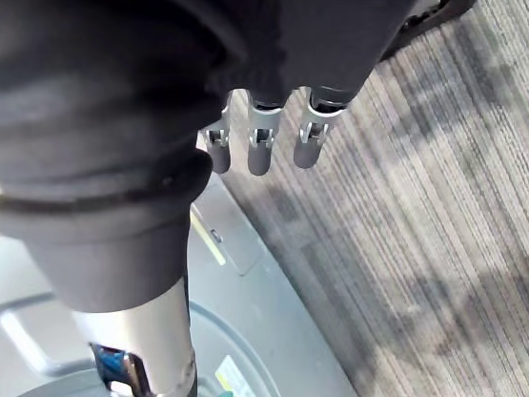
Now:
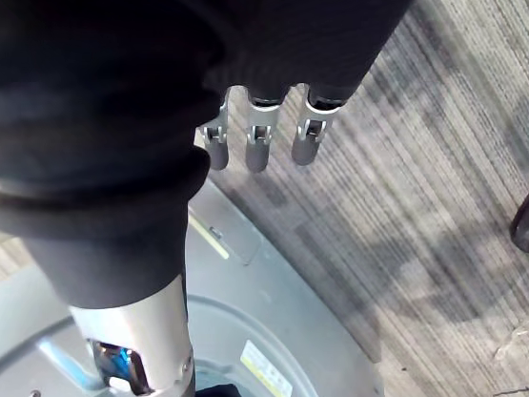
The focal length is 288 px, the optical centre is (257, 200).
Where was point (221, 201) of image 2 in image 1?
[229, 206]
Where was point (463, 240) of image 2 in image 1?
[481, 291]
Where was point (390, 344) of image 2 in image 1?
[385, 389]
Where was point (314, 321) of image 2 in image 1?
[305, 348]
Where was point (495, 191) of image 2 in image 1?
[525, 243]
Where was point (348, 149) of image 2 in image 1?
[369, 173]
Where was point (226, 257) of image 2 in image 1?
[222, 263]
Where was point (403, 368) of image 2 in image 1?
out of view
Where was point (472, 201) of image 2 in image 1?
[497, 250]
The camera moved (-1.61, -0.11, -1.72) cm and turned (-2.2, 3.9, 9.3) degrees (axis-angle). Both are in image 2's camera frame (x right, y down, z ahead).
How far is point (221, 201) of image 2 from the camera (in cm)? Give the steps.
Same point in image 1: (229, 206)
Lens distortion: small
Corrected for the turn = (229, 206) rotated by (2.2, -3.9, -9.3) degrees = (210, 201)
Parallax in x = 210 − 221 = -11 px
Pixels from centre = 210 − 257 = -47 px
Depth = (focal length × move right − pixels from centre × move ahead) ÷ parallax = (288 × (-1.61) − (-47) × (-1.72)) ÷ (-11) = (-463.68 − 80.84) ÷ (-11) = -544.52 ÷ (-11) = 49.5 cm
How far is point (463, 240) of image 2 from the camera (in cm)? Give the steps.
Same point in image 1: (481, 291)
Lens distortion: small
Corrected for the turn = (481, 291) rotated by (2.2, -3.9, -9.3) degrees = (459, 241)
Parallax in x = 459 − 463 = -4 px, too small to triangulate
Depth ≈ 44.3 cm
